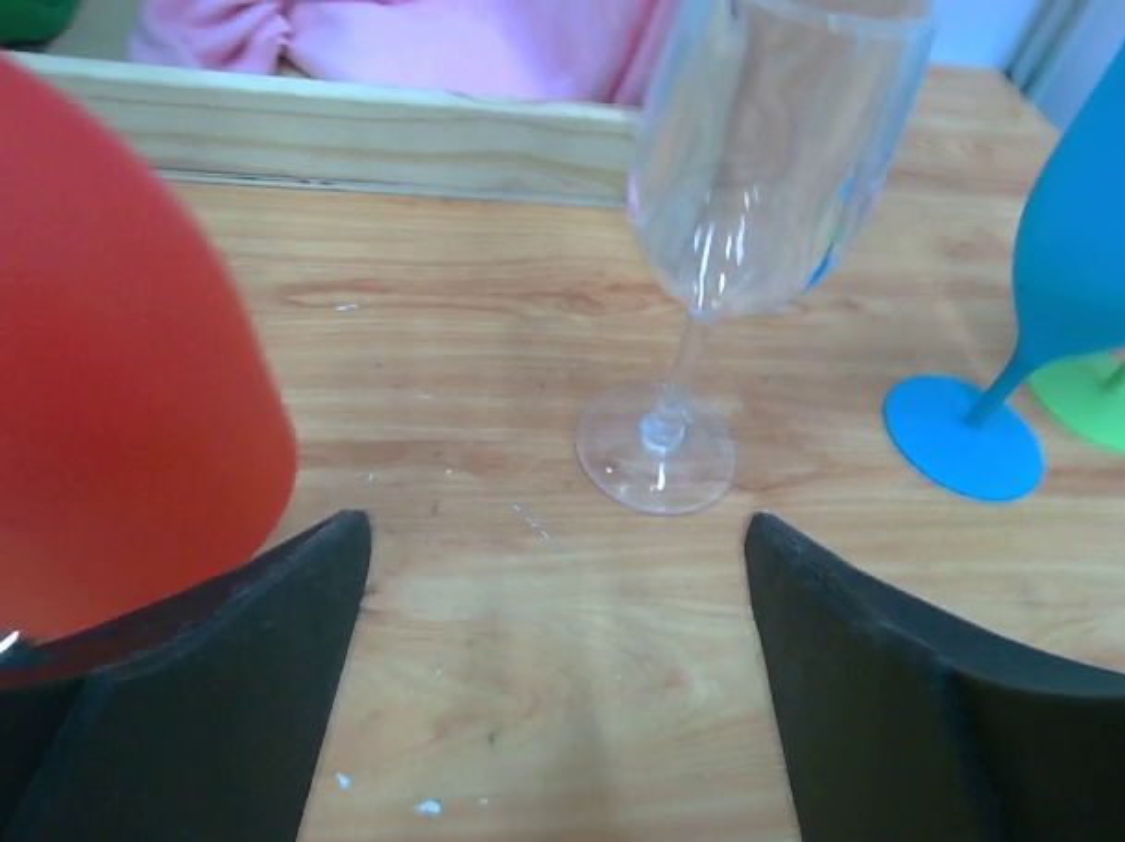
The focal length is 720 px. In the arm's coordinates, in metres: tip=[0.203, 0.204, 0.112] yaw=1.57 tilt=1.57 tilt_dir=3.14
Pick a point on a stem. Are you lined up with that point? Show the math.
Stem: pixel (662, 429)
Going straight down, the gripper lands at: (528, 707)
Offset right in the picture: about 0.051 m
Offset up in the picture: about 0.119 m
Picture right, in the arm's axes = (cos(yaw), sin(yaw)) = (cos(1.57), sin(1.57)) = (0.001, 1.000)
Picture up, in the arm's axes = (-sin(yaw), cos(yaw)) = (-1.000, 0.001)
Move = offset right * picture right + offset up * picture up = 0.051 * (0.001, 1.000) + 0.119 * (-1.000, 0.001) = (-0.119, 0.051) m
New position = tip + move = (0.203, 0.204) + (-0.119, 0.051) = (0.084, 0.255) m
Distance to move = sqrt((-0.119)^2 + 0.051^2) = 0.129 m
Lined up (within 0.02 m)? 0.129 >= 0.02, so no
